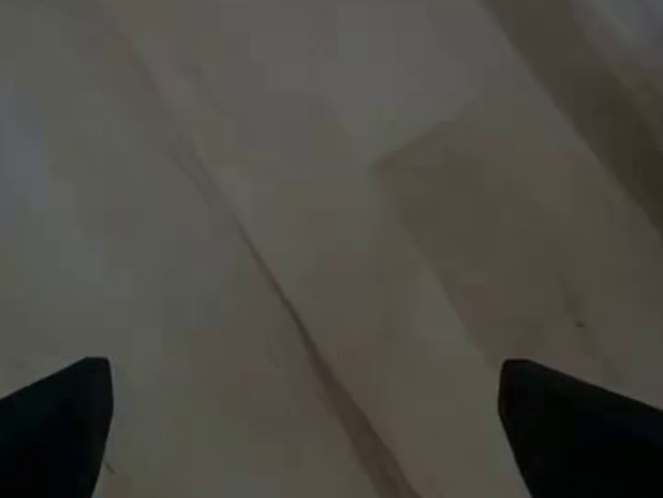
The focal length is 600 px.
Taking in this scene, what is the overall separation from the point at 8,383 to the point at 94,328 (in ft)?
0.11

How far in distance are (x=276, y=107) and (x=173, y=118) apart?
0.03 m

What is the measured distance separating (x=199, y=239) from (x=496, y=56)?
12.0 centimetres

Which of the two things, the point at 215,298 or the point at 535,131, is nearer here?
the point at 215,298

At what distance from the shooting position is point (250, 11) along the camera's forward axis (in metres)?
0.20

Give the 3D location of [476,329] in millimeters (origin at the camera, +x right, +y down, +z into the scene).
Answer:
(48, 27, 206)

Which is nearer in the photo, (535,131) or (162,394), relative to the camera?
(162,394)

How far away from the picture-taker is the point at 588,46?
0.22 metres

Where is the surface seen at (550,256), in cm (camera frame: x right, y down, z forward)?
(7.3, 0.3, 21.3)

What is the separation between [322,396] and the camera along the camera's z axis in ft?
0.64

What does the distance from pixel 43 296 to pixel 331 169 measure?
10.3 cm

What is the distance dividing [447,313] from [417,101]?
0.236 feet

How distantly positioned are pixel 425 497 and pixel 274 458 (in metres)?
0.05

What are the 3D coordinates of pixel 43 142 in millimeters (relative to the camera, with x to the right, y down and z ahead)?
(-94, -35, 186)

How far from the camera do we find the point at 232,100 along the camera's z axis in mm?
199

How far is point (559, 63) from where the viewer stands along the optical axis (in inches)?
8.68

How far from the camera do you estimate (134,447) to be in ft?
0.60

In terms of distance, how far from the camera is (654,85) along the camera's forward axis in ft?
0.74

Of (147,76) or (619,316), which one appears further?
(619,316)

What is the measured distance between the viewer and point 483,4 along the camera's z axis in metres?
0.22

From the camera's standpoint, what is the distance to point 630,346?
21.5 cm
